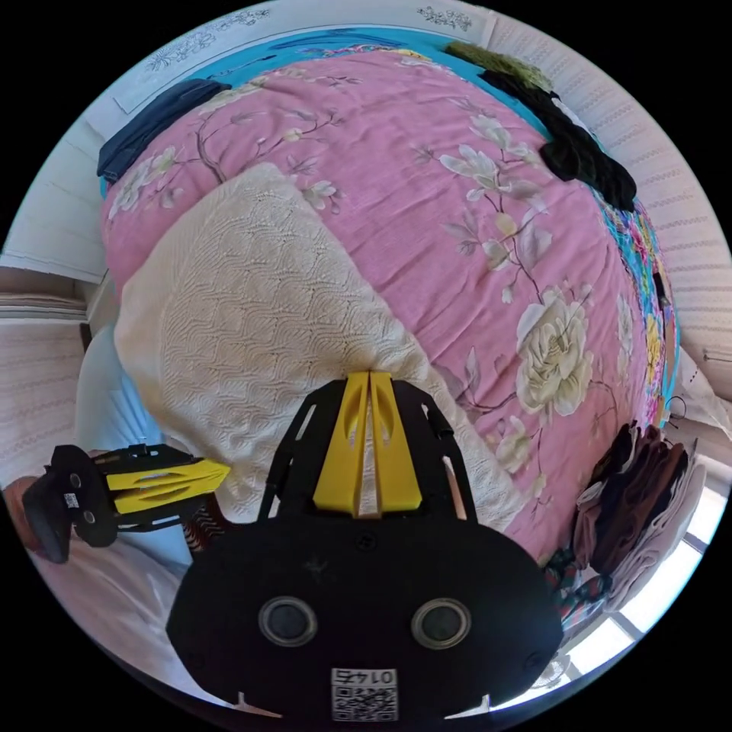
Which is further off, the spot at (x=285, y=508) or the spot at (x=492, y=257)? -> the spot at (x=492, y=257)
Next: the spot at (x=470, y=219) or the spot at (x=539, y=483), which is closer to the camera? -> the spot at (x=470, y=219)
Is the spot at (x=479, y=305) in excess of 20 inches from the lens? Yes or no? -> no
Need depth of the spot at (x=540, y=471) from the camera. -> approximately 8.5 inches
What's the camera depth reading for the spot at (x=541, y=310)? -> approximately 8.3 inches
